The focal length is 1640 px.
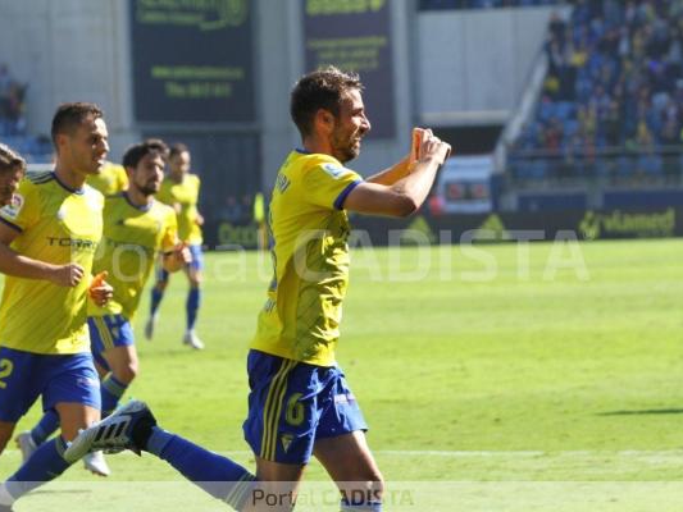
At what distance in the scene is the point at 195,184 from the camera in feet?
70.1

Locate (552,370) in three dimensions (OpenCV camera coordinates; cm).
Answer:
(199, 108, 1543)

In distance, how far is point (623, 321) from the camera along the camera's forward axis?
66.4 ft

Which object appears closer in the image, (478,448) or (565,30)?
(478,448)

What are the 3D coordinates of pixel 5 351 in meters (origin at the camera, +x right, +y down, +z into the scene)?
(-1.74, 0.49, 8.48)

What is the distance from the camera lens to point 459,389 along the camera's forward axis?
46.5 feet

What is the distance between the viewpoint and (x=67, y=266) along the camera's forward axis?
26.5ft

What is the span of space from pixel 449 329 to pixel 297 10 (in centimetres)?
3625

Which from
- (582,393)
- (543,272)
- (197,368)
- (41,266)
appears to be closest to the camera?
(41,266)

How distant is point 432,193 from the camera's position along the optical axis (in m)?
51.2

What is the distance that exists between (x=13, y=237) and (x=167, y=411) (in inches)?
193

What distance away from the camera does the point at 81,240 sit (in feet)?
28.4

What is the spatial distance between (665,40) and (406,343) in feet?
114

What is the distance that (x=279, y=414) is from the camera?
21.3 ft

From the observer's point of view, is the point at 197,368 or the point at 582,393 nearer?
the point at 582,393

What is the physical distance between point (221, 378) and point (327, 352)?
9078 mm

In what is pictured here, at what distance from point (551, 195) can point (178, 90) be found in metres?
13.5

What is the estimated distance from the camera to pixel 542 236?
41.6m

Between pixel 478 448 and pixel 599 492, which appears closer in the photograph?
pixel 599 492

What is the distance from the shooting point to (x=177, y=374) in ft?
52.6

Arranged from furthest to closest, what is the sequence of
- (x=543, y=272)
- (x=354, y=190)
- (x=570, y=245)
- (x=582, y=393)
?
(x=570, y=245) → (x=543, y=272) → (x=582, y=393) → (x=354, y=190)

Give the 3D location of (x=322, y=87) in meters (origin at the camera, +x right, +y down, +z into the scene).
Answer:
(-0.08, -0.67, 6.55)

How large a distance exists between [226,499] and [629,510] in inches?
97.2
